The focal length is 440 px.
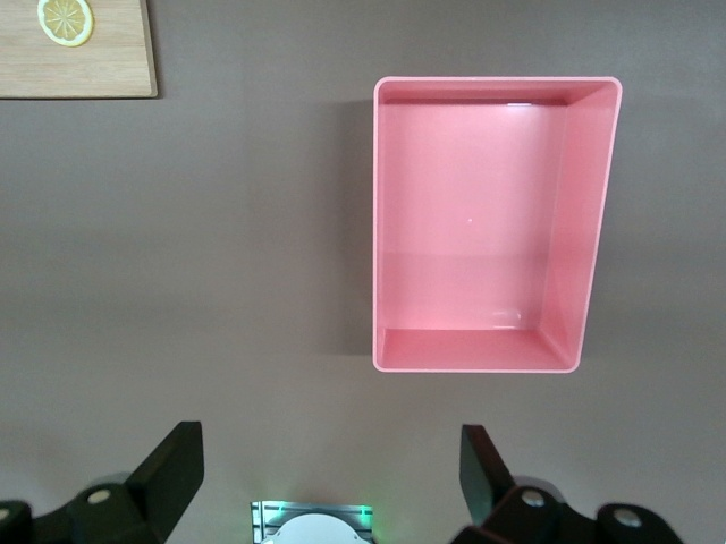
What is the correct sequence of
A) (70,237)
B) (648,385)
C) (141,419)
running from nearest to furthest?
(70,237), (648,385), (141,419)

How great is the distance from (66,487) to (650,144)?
98.4 centimetres

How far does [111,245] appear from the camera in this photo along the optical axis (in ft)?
1.913

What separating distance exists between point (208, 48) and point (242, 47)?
4.0 centimetres

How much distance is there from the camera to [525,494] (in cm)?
10.5

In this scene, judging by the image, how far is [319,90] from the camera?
0.521m

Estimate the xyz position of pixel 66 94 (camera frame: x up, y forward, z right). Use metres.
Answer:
(0.216, 0.523, -0.360)

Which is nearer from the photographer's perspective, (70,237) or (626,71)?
(626,71)

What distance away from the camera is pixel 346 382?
0.632 meters

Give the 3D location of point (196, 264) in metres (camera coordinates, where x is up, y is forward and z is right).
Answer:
(0.013, 0.587, -0.227)

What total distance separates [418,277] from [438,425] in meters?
0.233

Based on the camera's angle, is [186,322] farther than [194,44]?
Yes

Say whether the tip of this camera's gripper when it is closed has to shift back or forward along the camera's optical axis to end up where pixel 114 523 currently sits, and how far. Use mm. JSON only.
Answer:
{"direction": "back", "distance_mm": 69}

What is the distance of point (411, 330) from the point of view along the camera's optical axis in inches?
23.77

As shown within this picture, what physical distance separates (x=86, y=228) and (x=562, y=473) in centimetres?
76.9

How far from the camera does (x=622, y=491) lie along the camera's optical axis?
67.3 centimetres

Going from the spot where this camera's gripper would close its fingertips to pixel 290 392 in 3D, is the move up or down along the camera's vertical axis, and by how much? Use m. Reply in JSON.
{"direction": "down", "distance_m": 0.114}

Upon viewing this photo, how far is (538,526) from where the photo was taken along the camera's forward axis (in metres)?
0.094

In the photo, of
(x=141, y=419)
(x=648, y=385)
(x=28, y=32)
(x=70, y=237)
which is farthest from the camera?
(x=141, y=419)

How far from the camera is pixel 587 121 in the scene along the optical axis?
1.562 ft

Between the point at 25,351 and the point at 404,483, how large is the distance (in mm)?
596

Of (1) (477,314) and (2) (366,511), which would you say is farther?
(2) (366,511)

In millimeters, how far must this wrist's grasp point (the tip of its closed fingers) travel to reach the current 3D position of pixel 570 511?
84

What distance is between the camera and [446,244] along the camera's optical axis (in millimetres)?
570

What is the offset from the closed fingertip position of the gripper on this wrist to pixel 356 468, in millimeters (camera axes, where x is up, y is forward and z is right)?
(-241, 511, -3)

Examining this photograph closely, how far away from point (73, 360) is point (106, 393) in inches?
2.63

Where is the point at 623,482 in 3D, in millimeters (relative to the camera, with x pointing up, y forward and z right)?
(-321, 668, 396)
